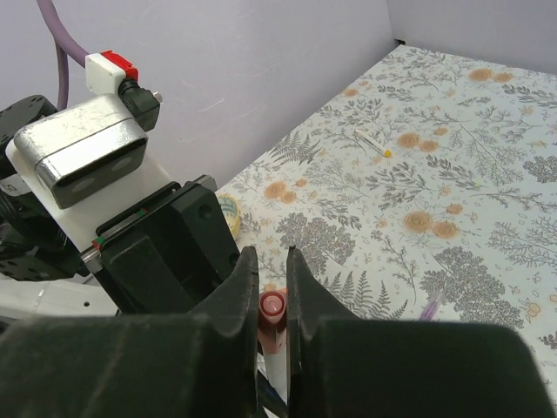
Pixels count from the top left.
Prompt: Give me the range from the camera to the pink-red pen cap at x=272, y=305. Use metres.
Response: 0.120

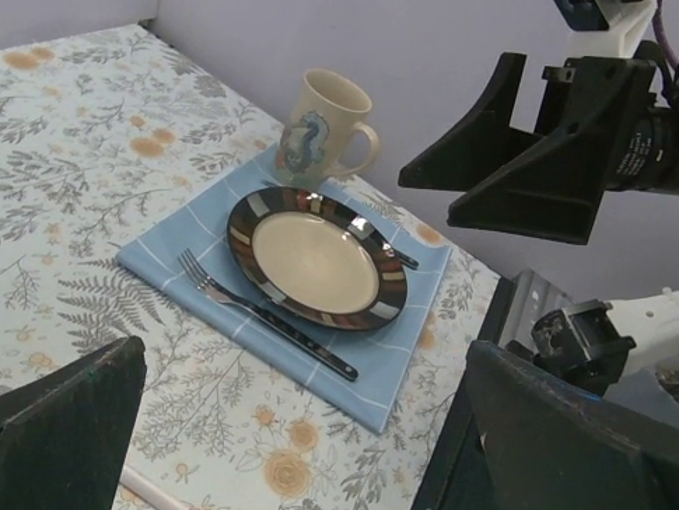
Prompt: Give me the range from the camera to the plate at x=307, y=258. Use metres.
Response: 0.638

